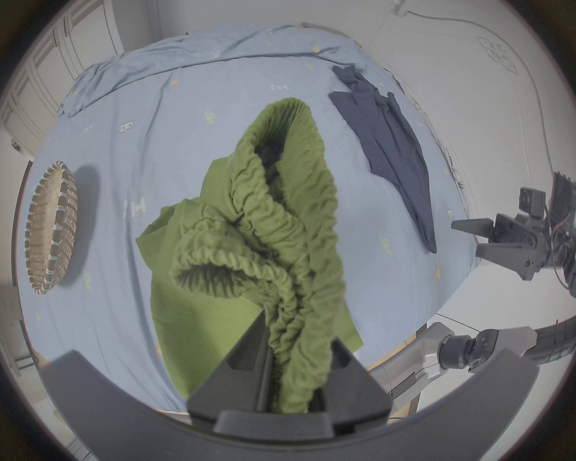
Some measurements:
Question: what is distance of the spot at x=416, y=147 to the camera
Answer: approximately 365 mm

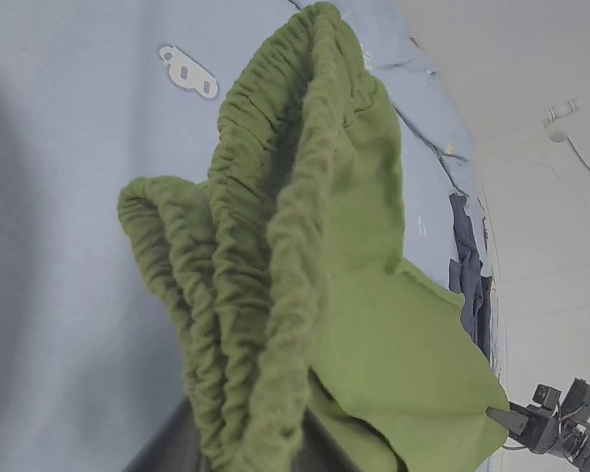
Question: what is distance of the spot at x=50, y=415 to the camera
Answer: approximately 81 mm

